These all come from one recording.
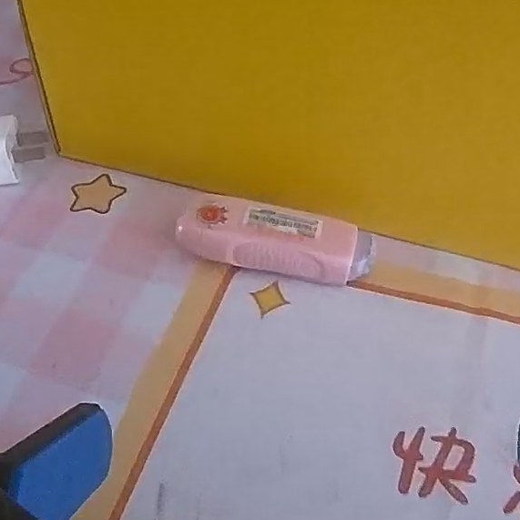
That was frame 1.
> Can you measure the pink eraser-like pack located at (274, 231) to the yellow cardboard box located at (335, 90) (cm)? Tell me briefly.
Somewhere around 5.7 cm.
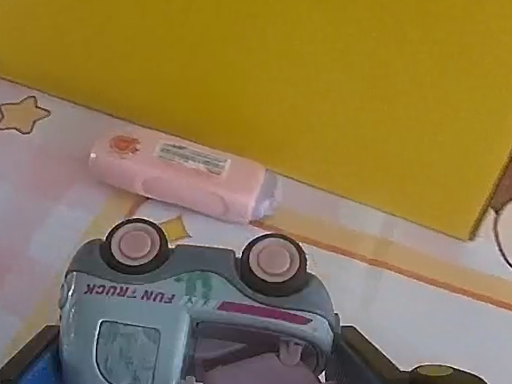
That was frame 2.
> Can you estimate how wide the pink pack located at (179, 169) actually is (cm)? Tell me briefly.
I'd put it at 2.5 cm.
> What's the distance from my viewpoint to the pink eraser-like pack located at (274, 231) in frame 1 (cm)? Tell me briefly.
Estimated at 25.1 cm.
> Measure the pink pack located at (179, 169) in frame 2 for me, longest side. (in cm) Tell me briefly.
Somewhere around 7.3 cm.
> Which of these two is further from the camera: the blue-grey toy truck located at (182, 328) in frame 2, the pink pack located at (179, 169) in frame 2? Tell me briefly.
My answer is the pink pack.
